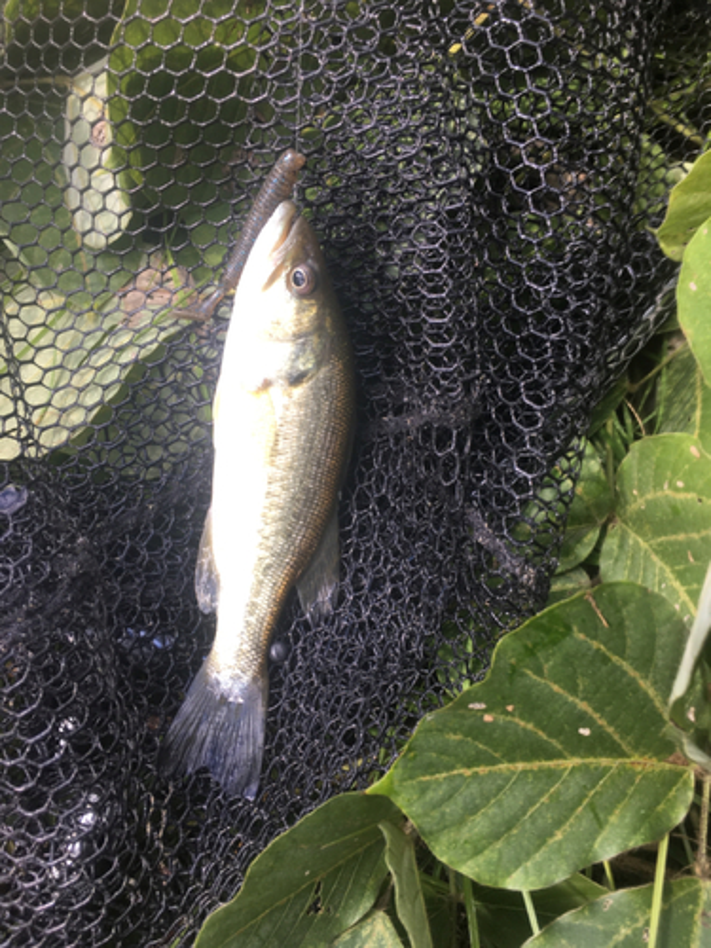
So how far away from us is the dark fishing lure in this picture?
33.6 cm.

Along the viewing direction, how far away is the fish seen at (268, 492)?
35.1 cm.

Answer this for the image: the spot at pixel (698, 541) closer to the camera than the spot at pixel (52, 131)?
Yes.

